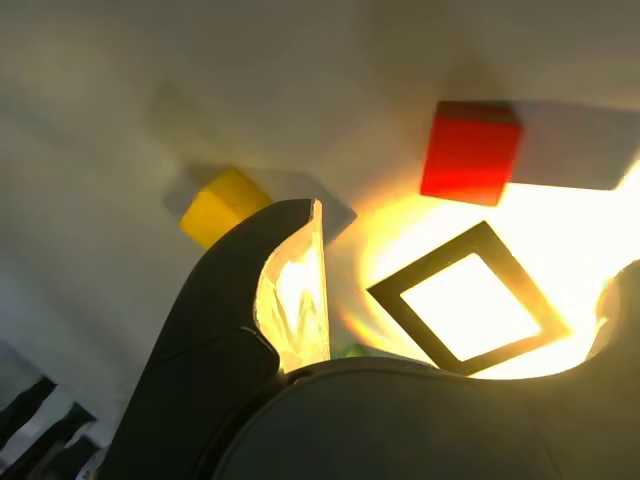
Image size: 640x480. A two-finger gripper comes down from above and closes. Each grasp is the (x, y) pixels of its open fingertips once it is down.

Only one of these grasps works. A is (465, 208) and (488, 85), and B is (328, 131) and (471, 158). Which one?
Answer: A

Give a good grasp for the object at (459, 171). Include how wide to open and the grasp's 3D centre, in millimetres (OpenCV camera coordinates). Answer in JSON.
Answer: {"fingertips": [[409, 141], [528, 160]], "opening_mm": 63, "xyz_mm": [81, -49, 211]}

